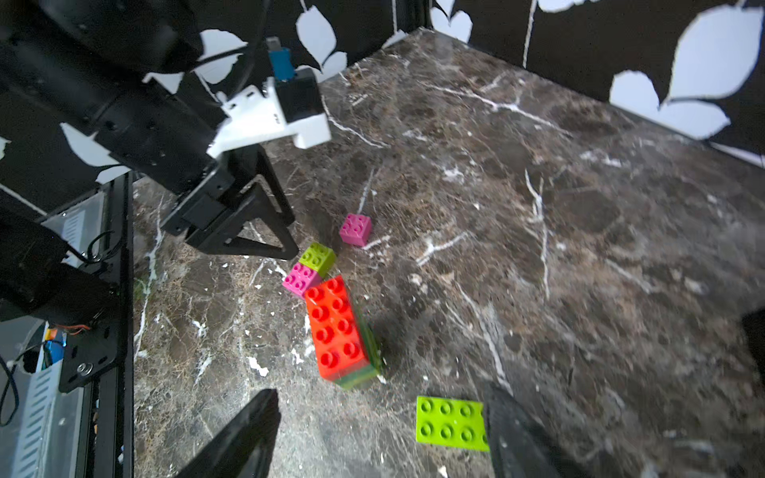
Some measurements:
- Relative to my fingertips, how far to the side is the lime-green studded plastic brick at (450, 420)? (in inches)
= right by 2.3
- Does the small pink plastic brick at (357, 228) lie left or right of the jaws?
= left
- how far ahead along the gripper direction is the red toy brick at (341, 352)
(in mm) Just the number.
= 70
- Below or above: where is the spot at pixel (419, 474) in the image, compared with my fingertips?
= below
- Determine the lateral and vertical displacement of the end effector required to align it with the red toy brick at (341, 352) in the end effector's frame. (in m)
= left by 0.027, then down by 0.055
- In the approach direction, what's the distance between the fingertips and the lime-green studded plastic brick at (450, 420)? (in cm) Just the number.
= 7.7
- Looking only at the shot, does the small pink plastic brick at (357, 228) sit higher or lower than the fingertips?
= higher
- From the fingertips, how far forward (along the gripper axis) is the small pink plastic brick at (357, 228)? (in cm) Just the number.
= 24.6
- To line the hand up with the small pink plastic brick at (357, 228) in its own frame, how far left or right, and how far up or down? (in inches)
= left by 1.2, then down by 1.7
